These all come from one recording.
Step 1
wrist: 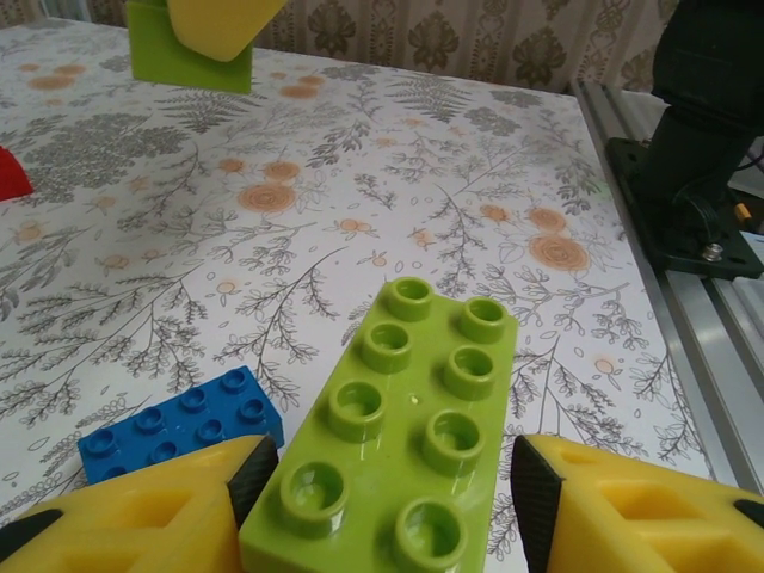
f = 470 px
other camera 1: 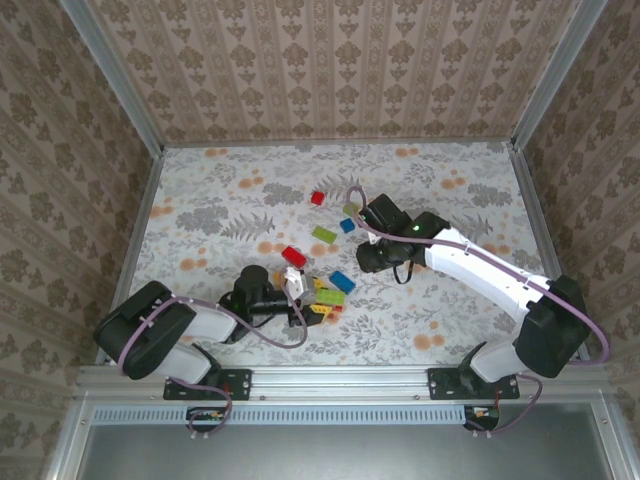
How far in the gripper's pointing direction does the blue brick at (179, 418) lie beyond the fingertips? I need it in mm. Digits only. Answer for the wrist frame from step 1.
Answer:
62
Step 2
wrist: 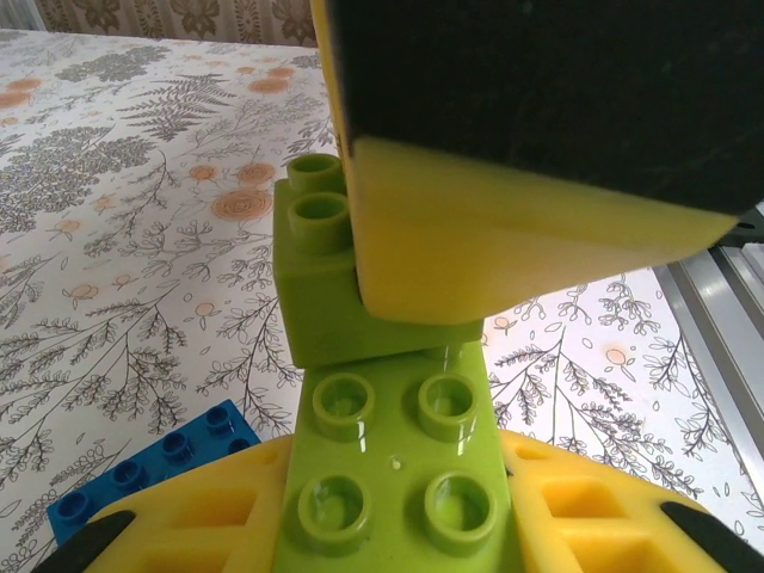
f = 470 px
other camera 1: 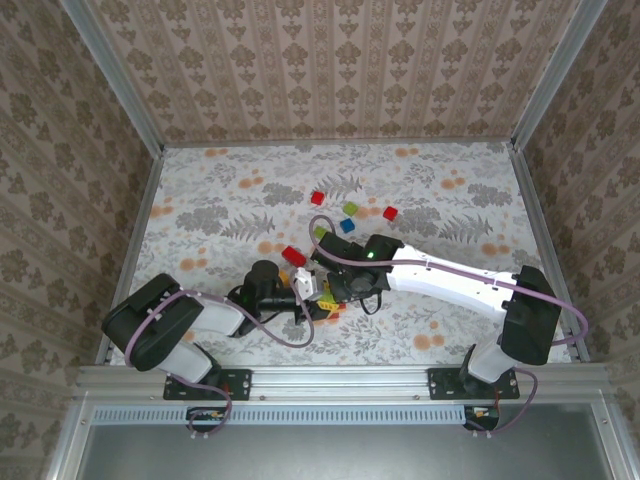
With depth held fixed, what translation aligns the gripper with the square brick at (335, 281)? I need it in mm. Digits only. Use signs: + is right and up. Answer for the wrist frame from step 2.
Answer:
(-9, 45)
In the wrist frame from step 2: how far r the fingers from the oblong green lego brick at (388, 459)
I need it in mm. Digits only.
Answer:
28
